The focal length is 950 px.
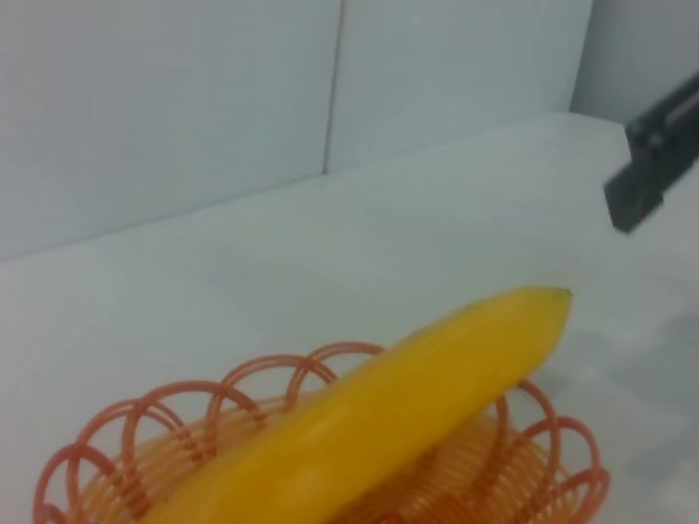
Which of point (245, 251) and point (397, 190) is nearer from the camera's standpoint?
point (245, 251)

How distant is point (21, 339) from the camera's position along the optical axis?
1.340 ft

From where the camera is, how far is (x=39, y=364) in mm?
392

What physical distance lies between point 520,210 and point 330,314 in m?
0.221

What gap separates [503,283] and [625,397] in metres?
0.115

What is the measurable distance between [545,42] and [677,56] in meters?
0.122

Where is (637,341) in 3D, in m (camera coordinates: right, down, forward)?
(0.141, 0.039, 0.480)

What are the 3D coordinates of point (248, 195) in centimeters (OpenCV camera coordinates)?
(-6.4, -4.3, 60.1)

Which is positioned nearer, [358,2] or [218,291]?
[218,291]

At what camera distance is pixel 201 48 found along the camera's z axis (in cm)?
52.6

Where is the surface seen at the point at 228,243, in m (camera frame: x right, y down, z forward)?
(-0.068, -0.011, 0.532)

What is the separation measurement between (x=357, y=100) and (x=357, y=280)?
0.188 metres

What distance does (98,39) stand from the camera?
47.1cm

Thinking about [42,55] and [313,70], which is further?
[313,70]

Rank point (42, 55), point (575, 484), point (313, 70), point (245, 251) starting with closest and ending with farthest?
point (575, 484)
point (42, 55)
point (245, 251)
point (313, 70)

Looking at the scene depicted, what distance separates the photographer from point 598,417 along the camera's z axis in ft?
1.342

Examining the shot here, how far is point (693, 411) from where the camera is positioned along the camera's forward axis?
42.3cm

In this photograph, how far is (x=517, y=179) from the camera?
70.2cm

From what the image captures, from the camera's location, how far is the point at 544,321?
317 mm

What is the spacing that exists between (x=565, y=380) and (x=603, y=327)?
0.067 meters

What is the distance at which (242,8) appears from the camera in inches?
21.22

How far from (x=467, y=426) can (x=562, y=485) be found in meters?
0.037

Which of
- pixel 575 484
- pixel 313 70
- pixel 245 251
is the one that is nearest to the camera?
pixel 575 484
